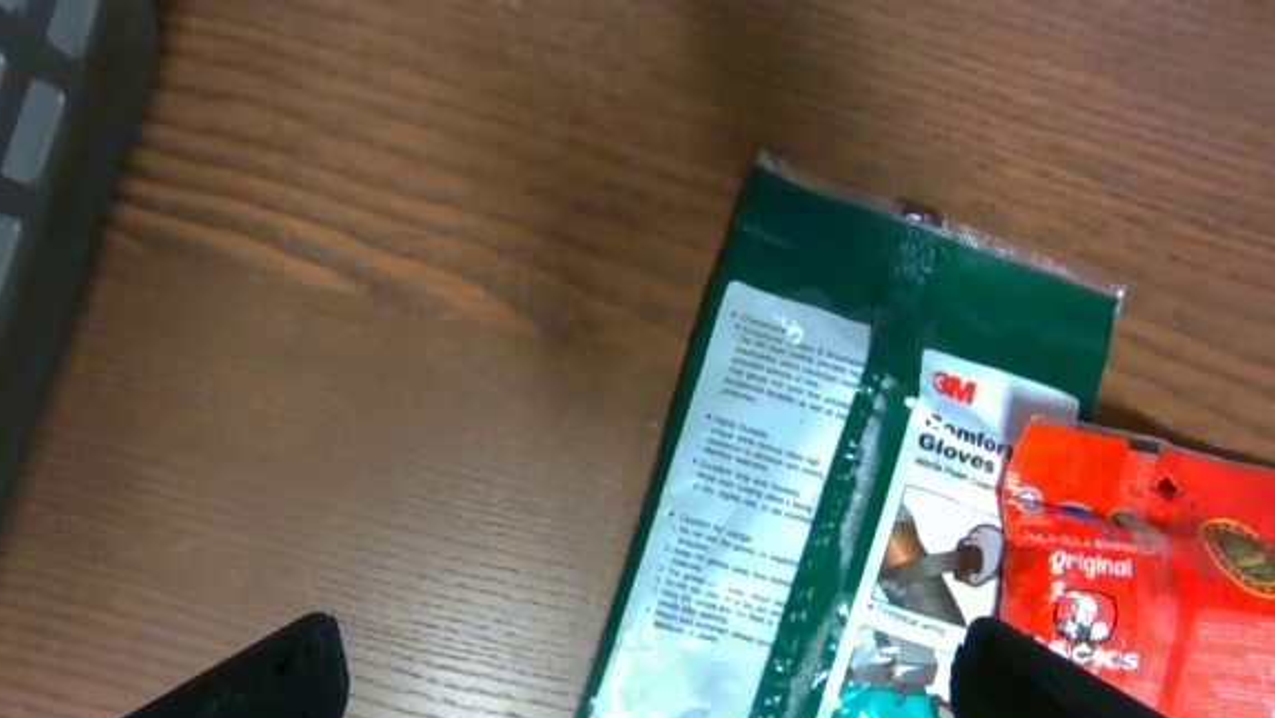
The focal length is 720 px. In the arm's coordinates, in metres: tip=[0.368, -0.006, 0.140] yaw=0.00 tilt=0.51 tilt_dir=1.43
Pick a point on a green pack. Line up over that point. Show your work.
Green pack: at (894, 336)
Spot straight below the gripper: (601, 522)
Offset right in the picture ~ 0.098 m
Offset up in the picture ~ 0.064 m
Picture right, in the arm's axes = (cos(yaw), sin(yaw)) = (cos(0.00), sin(0.00)) = (1.000, 0.000)
Picture up, in the arm's axes = (-sin(yaw), cos(yaw)) = (0.000, 1.000)
Move = offset right * picture right + offset up * picture up = 0.098 * (1.000, 0.000) + 0.064 * (0.000, 1.000) = (0.098, 0.064) m
Target = tip + move = (0.368, -0.006) + (0.098, 0.064) = (0.466, 0.058) m
Length of the move = sqrt(0.098**2 + 0.064**2) = 0.117 m
Already lined up (within 0.02 m)? 0.117 >= 0.02, so no
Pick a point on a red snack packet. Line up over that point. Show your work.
Red snack packet: at (1165, 536)
Spot straight below the gripper: (601, 522)
Offset right in the picture ~ 0.178 m
Offset up in the picture ~ -0.001 m
Picture right, in the arm's axes = (cos(yaw), sin(yaw)) = (cos(0.00), sin(0.00)) = (1.000, 0.000)
Picture up, in the arm's axes = (-sin(yaw), cos(yaw)) = (0.000, 1.000)
Move = offset right * picture right + offset up * picture up = 0.178 * (1.000, 0.000) + (-0.001) * (0.000, 1.000) = (0.178, -0.001) m
Target = tip + move = (0.368, -0.006) + (0.178, -0.001) = (0.546, -0.007) m
Length of the move = sqrt(0.178**2 + (-0.001)**2) = 0.178 m
Already lined up (within 0.02 m)? 0.178 >= 0.02, so no
